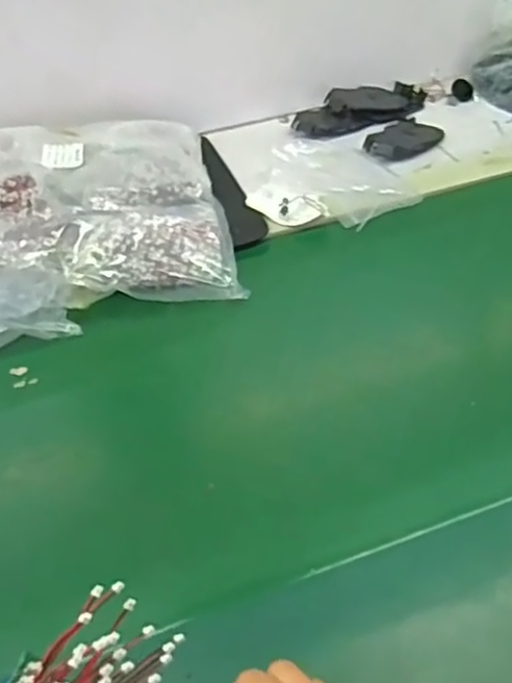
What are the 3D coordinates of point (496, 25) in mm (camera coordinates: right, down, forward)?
(336, -437, 933)

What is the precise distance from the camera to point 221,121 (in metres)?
1.051

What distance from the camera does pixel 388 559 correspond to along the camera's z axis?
0.423m

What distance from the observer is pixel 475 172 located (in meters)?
0.793

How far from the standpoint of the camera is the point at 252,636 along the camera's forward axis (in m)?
0.395

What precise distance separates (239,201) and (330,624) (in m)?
0.514

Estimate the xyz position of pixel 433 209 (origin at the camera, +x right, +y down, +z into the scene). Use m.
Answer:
(0.194, -0.142, 0.721)

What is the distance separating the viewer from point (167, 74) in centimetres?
100.4

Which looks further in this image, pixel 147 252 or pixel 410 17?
pixel 410 17

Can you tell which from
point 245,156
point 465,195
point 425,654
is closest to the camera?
point 425,654

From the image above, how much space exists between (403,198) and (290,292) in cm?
16.5

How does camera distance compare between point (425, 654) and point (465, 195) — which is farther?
point (465, 195)

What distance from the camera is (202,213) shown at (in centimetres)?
69.7

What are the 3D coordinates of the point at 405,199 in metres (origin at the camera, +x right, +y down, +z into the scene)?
(0.166, -0.156, 0.733)

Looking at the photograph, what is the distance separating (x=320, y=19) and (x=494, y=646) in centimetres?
89.4

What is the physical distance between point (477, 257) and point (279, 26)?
50.8 centimetres

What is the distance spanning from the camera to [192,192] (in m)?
0.724

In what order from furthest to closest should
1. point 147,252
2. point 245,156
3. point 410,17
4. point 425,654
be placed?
point 410,17 > point 245,156 > point 147,252 > point 425,654

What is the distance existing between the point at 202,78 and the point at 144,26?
0.106 meters

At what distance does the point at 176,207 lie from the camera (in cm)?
69.6

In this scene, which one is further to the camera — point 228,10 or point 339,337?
point 228,10

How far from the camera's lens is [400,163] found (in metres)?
0.821

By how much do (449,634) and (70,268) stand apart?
17.31 inches
